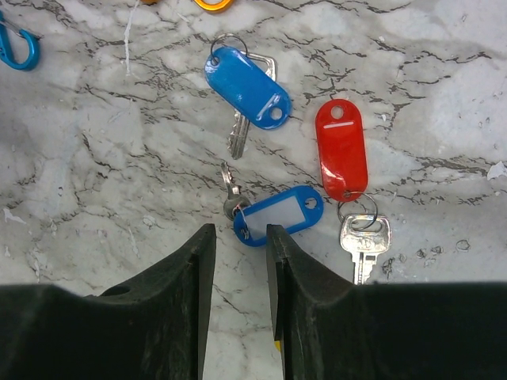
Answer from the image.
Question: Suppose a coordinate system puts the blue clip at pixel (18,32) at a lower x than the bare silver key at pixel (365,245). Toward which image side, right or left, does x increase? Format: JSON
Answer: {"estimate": "right"}

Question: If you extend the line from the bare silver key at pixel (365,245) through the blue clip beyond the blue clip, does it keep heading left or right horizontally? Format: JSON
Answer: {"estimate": "left"}

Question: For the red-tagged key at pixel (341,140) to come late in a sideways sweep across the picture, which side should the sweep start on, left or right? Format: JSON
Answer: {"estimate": "left"}

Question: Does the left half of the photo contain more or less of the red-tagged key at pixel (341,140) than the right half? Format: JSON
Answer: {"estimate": "less"}

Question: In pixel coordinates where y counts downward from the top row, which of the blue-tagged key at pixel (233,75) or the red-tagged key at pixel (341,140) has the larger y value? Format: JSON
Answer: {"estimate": "the red-tagged key"}

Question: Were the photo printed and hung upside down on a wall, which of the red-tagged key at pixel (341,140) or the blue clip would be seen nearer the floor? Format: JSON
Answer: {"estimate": "the blue clip"}

